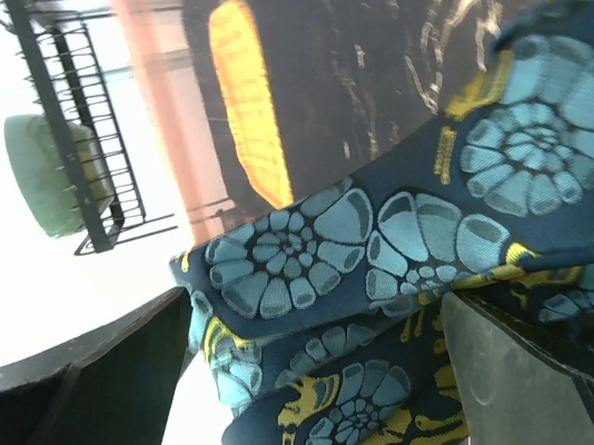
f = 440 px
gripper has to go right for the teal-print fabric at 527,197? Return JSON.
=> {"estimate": true}
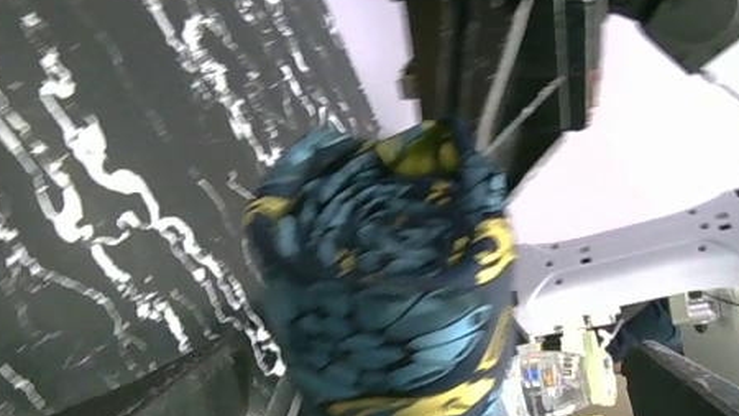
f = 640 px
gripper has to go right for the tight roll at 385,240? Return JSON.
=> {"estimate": false}
